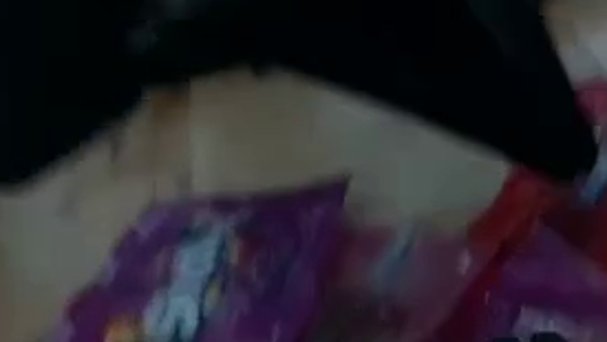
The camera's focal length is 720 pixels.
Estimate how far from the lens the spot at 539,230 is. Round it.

approx. 7 inches

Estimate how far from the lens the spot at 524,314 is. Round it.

approx. 6 inches

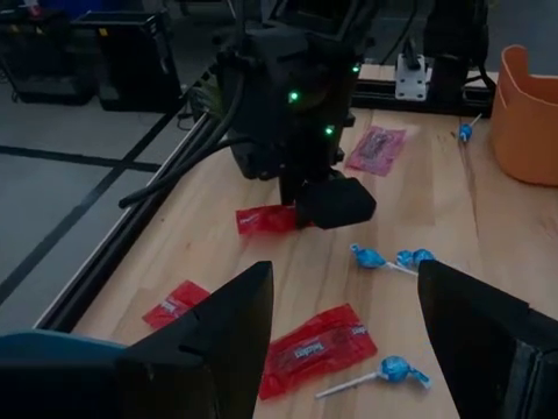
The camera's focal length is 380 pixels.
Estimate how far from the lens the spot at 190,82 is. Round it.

approx. 102 inches

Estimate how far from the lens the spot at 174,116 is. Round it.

approx. 93 inches

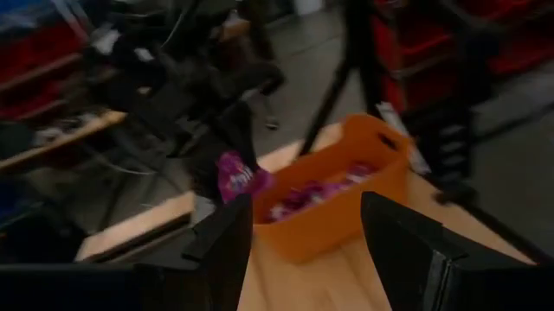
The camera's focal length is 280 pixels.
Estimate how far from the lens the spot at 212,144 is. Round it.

approx. 14 inches

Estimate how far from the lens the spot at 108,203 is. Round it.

approx. 99 inches

